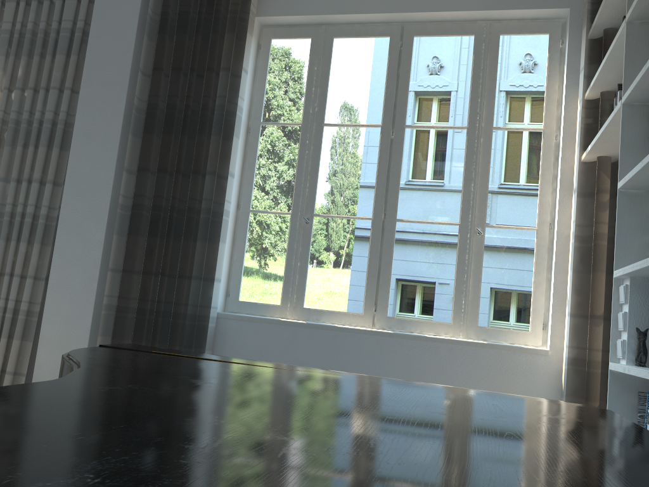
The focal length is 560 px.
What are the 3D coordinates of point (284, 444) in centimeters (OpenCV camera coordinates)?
(-4, 21, 61)

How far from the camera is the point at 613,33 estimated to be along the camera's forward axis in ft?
10.2

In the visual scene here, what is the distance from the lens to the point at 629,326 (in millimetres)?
2149

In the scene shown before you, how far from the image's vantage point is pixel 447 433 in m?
0.77

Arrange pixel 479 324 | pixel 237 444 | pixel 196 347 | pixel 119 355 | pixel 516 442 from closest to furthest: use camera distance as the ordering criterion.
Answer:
pixel 237 444
pixel 516 442
pixel 119 355
pixel 479 324
pixel 196 347

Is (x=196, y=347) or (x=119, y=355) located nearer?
(x=119, y=355)

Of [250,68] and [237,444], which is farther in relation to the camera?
[250,68]

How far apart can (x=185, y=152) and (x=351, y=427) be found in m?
3.25

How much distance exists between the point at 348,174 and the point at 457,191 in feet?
2.27

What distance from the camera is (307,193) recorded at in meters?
3.64

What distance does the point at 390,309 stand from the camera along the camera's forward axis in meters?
3.42

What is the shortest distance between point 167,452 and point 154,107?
3.53 meters

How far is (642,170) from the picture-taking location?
6.71ft

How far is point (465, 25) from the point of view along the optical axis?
3.55 metres

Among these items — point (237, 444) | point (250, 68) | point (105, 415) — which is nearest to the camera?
point (237, 444)

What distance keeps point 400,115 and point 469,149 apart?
1.62 ft

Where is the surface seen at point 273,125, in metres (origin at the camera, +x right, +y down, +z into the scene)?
(-0.34, -0.84, 3.77)

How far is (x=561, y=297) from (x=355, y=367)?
1.22m

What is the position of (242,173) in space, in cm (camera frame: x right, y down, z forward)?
(-55, -52, 379)

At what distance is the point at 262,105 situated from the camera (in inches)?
150

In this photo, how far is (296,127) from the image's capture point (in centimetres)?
373

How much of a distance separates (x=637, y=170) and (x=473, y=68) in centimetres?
169

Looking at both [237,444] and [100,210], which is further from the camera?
[100,210]
